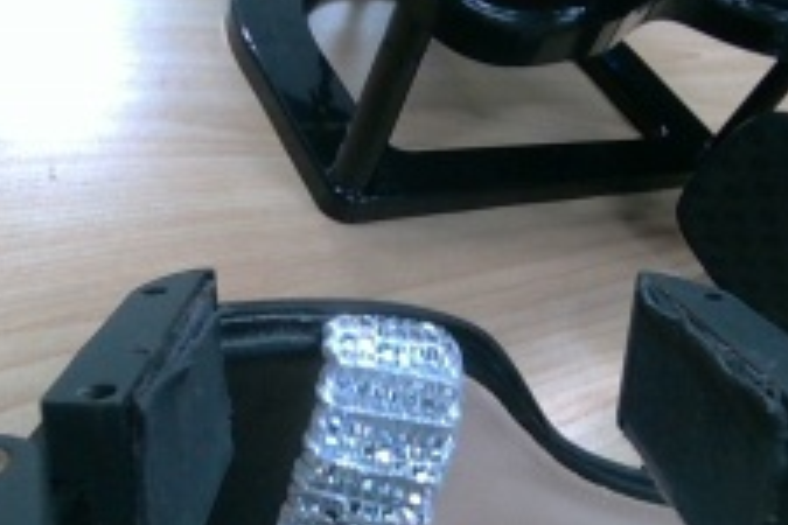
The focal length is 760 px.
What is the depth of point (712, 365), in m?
0.091
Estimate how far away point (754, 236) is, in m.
0.333
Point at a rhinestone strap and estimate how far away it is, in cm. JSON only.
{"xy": [386, 418], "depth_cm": 14.7}
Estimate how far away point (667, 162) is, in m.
0.415
